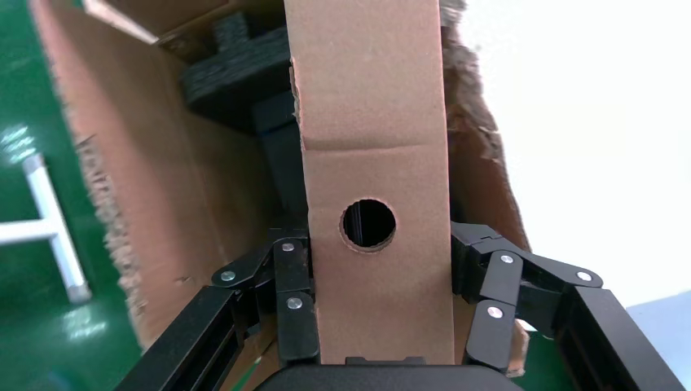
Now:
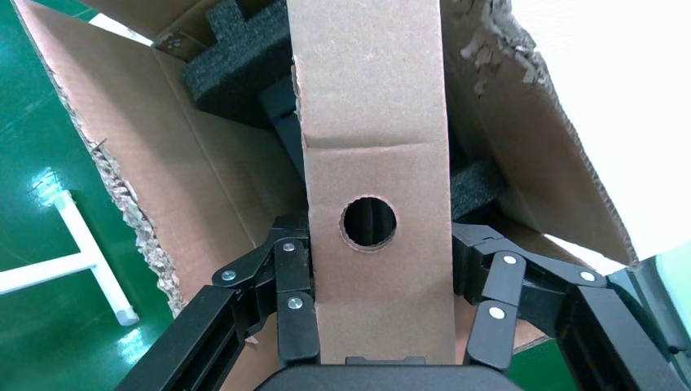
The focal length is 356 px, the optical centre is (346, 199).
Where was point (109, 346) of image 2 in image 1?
[54, 320]
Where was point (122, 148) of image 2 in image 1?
[109, 144]
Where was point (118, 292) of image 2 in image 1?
[74, 265]
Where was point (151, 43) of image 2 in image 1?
[156, 40]
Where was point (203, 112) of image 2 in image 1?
[195, 114]
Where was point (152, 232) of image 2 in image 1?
[123, 230]
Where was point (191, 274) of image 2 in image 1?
[154, 274]
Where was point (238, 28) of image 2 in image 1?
[241, 44]
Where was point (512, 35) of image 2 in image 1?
[479, 115]
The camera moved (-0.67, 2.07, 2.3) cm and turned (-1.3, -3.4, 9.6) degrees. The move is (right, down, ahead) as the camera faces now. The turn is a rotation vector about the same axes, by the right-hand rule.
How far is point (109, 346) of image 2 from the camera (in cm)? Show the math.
In image 1: (54, 320)
Lens distortion: small
Corrected for the turn = (54, 320) rotated by (1.3, 3.4, -9.6) degrees = (112, 349)
Disparity in x = 112 − 109 = 3 px, too small to triangulate
Estimated depth ≈ 130.8 cm
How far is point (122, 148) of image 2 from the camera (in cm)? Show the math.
In image 1: (109, 144)
Lens distortion: small
Corrected for the turn = (109, 144) rotated by (1.3, 3.4, -9.6) degrees = (132, 175)
Disparity in y = 175 − 148 = 27 px
Pixels from centre = 175 − 199 = -24 px
Depth = (focal length × move down − pixels from centre × move ahead) / disparity = (356 × 2.07 − (-24) × 2.3) / 27 = (736.92 − (-55.2)) / 27 = 792.12 / 27 = 29.3 cm
